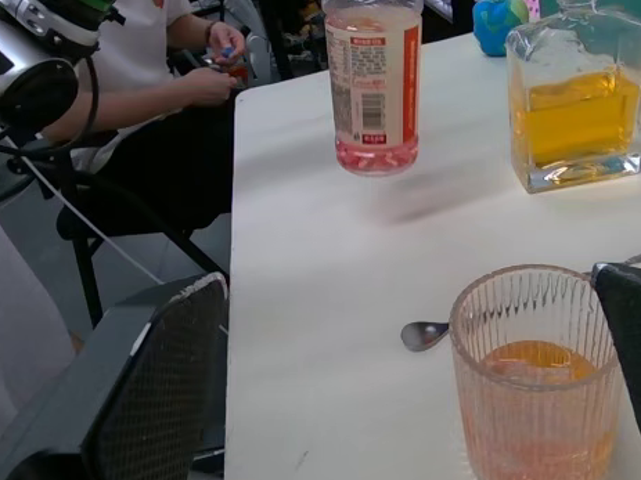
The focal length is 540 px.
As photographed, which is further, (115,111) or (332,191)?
(115,111)

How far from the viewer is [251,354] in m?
0.352

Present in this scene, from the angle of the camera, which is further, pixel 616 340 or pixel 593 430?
pixel 593 430

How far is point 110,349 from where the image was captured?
69 millimetres

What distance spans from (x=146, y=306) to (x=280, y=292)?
12.57 inches

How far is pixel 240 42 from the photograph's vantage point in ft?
3.854

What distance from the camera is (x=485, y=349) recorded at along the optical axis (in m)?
0.244

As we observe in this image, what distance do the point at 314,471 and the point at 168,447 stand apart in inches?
8.76

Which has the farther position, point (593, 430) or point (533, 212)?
point (533, 212)

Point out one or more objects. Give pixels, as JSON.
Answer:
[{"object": "person", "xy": [134, 56]}]

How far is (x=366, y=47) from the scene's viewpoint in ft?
1.152

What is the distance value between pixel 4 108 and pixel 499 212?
359 millimetres

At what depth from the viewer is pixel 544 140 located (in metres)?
0.401

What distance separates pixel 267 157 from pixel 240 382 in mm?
285

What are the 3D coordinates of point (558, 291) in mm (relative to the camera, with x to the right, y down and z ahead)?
(105, 22, 232)

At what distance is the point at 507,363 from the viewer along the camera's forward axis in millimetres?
246

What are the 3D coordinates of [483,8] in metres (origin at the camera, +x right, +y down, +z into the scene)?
(0.186, -0.264, 0.608)

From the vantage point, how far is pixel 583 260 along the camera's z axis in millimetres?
350
